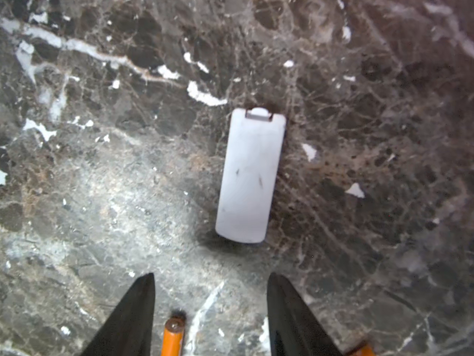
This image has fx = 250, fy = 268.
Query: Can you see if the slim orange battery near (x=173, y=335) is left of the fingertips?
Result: Yep.
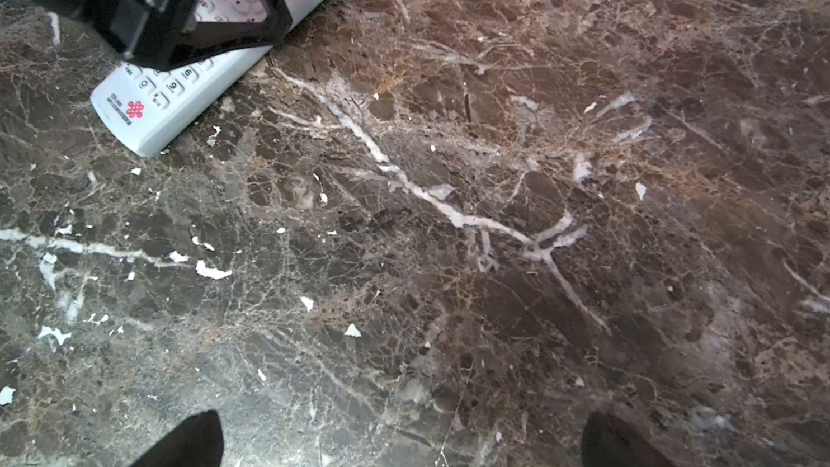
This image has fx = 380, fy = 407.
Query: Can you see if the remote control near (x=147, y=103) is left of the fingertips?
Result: Yep.
